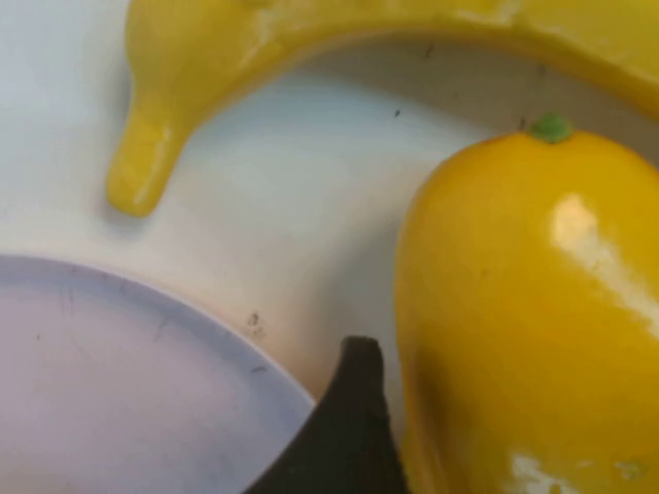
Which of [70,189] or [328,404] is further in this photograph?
[70,189]

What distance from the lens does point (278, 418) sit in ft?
0.562

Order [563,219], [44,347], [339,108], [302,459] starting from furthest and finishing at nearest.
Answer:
[44,347], [339,108], [563,219], [302,459]

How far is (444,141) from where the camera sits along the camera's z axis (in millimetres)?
152

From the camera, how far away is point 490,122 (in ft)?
0.488

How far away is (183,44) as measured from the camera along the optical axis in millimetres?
128

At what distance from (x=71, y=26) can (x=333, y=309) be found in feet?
0.321

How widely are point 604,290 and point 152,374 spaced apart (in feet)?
0.399

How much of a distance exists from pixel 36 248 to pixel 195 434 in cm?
6.8

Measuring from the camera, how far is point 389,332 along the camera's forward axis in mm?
166

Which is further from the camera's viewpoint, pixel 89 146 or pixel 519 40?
pixel 89 146

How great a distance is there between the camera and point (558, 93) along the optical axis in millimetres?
145

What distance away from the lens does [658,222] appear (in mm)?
102

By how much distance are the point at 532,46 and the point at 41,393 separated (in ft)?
0.517

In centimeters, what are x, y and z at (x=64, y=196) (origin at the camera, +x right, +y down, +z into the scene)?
(-7.0, -1.8, 16.9)

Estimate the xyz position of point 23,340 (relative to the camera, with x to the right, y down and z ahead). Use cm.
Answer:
(-8.5, 2.2, 17.7)

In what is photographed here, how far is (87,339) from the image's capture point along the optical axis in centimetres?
17.4
